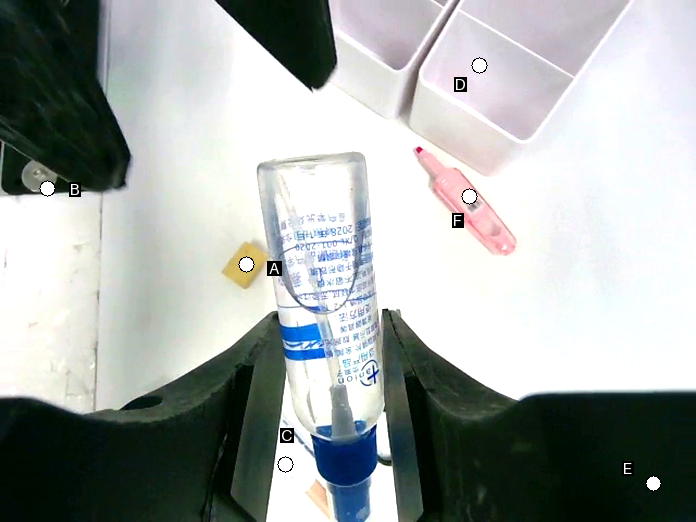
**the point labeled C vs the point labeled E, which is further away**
the point labeled C

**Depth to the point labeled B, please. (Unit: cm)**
about 35.8cm

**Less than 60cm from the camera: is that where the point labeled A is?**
yes

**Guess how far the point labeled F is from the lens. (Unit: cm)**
about 34.8cm

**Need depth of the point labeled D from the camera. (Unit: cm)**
about 32.2cm

